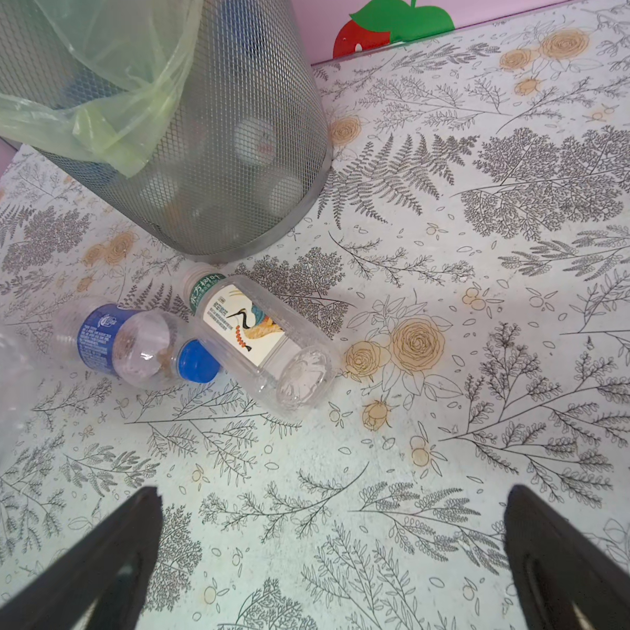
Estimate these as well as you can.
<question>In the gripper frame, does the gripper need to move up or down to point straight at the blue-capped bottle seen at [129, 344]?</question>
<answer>It's down.</answer>
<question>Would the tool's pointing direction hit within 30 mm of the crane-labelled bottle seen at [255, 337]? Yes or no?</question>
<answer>no</answer>
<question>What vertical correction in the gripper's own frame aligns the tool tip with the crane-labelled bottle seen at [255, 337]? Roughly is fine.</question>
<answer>Move the gripper 0.03 m down.</answer>
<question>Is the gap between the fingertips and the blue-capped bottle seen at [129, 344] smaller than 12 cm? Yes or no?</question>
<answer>no</answer>
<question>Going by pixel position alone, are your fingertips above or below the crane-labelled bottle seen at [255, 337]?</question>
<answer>In the photo, the fingertips are below the crane-labelled bottle seen at [255, 337].</answer>
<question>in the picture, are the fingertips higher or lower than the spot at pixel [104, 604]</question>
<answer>In the picture, the fingertips appear higher than the spot at pixel [104, 604].</answer>
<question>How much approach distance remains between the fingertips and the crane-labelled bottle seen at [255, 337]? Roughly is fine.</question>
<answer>Something like 0.13 m.</answer>
